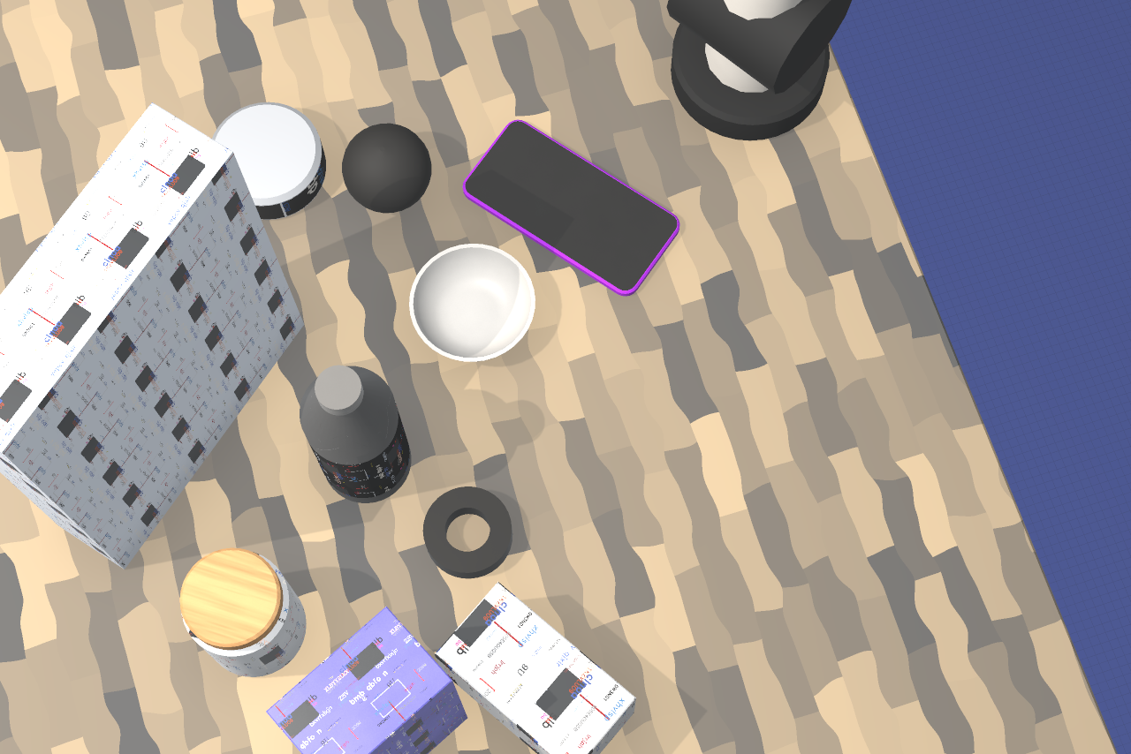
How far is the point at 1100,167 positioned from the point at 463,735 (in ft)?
4.086

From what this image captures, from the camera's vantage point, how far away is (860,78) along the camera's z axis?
2.278 metres

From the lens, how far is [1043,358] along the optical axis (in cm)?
216.5

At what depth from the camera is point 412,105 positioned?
1.483 meters

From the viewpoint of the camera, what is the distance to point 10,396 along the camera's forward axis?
3.582 feet

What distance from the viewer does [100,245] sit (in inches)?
44.11

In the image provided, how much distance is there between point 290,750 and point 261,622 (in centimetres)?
12.8

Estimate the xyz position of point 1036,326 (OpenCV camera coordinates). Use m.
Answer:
(0.534, -0.058, 2.178)

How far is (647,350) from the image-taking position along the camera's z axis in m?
1.418

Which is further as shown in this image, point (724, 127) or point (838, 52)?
point (838, 52)

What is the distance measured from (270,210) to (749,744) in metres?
0.525

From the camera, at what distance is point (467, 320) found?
1422mm

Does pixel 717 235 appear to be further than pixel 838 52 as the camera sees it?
No

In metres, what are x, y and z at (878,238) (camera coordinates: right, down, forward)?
(0.236, -0.104, 1.444)

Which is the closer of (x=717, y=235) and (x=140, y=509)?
(x=140, y=509)

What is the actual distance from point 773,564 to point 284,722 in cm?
38.1

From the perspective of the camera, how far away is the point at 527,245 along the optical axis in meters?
1.445
